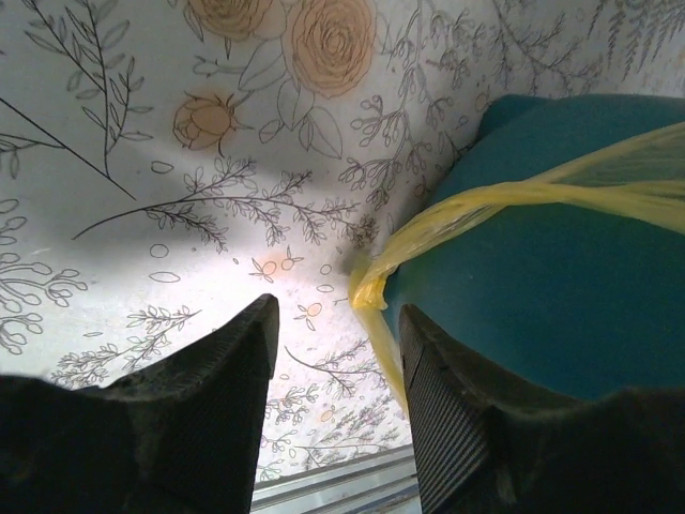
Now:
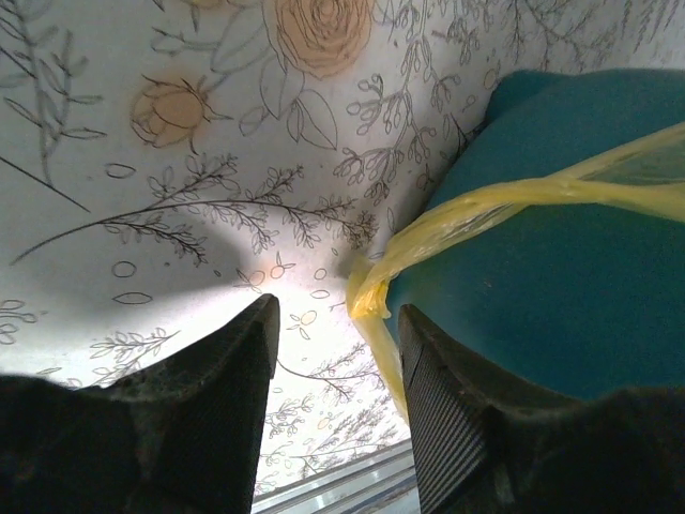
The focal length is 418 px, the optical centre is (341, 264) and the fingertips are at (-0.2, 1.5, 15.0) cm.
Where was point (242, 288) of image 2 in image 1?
[256, 276]
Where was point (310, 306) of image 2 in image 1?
[316, 299]
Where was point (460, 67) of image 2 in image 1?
[453, 91]
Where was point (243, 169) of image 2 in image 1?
[261, 171]
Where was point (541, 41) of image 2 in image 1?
[528, 70]
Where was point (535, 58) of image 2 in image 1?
[524, 84]
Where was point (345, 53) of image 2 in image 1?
[349, 77]
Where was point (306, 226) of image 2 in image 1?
[313, 225]
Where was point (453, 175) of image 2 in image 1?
[445, 184]
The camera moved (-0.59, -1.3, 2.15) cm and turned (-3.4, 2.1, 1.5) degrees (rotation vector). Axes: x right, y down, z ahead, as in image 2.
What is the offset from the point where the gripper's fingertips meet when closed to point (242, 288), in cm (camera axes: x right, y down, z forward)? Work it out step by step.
Match in image 1: (256, 276)
Lens distortion: small
With the camera's turn undone = (256, 276) rotated by (3.4, -2.1, -1.5) degrees = (240, 254)
Disparity in y = 254 − 288 = -34 px
Pixels from centre = 254 − 264 = -10 px
Depth = (focal length × move down − pixels from centre × move ahead) ÷ disparity = (418 × (-1.3) − (-10) × 2.15) ÷ (-34) = (-543.4 − (-21.5)) ÷ (-34) = -521.9 ÷ (-34) = 15.3 cm
Right of the camera = (x − centre x) × depth ÷ focal length = (242 − 341) × 15.3 ÷ 418 = -3.6 cm
Down from the camera = (y − centre y) × depth ÷ focal length = (288 − 264) × 15.3 ÷ 418 = 0.9 cm
From the fingertips = (right, down, depth) − fingertips = (-3.6, 0.9, 15.3) − (-0.2, 1.5, 15.0) = (-3.4, -0.6, 0.3) cm
If I closed now, would that point be between the fingertips? maybe
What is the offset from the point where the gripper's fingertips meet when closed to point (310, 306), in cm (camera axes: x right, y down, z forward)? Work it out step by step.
Match in image 1: (316, 299)
Lens distortion: small
With the camera's turn undone = (316, 299) rotated by (3.4, -2.1, -1.5) degrees = (301, 275)
Disparity in y = 275 − 306 = -31 px
Pixels from centre = 275 − 264 = 11 px
Depth = (focal length × move down − pixels from centre × move ahead) ÷ disparity = (418 × (-1.3) − 11 × 2.15) ÷ (-31) = (-543.4 − 23.65) ÷ (-31) = -567.05 ÷ (-31) = 18.3 cm
Right of the camera = (x − centre x) × depth ÷ focal length = (310 − 341) × 18.3 ÷ 418 = -1.4 cm
Down from the camera = (y − centre y) × depth ÷ focal length = (306 − 264) × 18.3 ÷ 418 = 1.8 cm
From the fingertips = (right, down, depth) − fingertips = (-1.4, 1.8, 18.3) − (-0.2, 1.5, 15.0) = (-1.2, 0.3, 3.3) cm
If I closed now, would that point be between the fingertips? no
